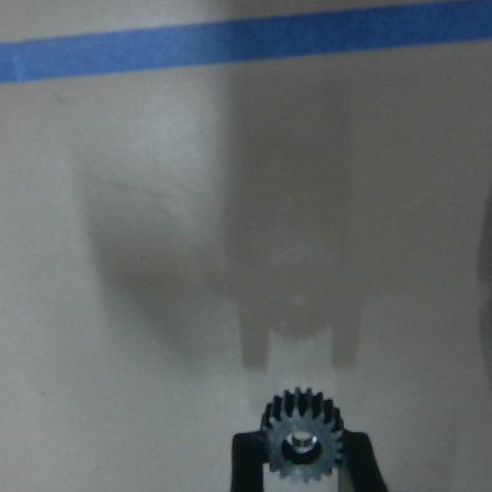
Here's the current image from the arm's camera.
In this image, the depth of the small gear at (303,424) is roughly 14.7 cm.
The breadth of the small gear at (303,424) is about 1.9 cm.
